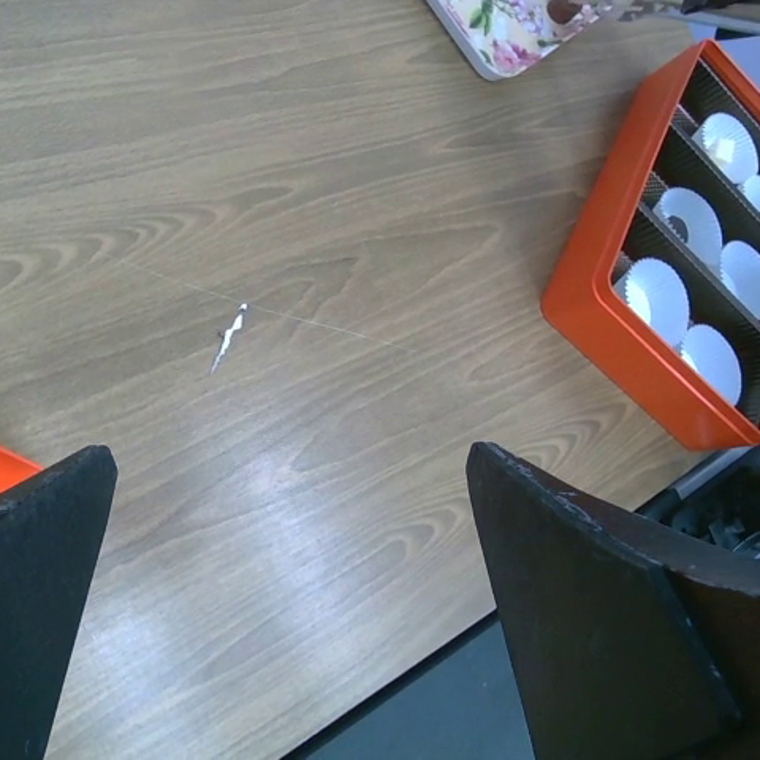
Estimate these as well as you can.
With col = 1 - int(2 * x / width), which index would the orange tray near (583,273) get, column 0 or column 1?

column 0

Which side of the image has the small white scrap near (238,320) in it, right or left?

left

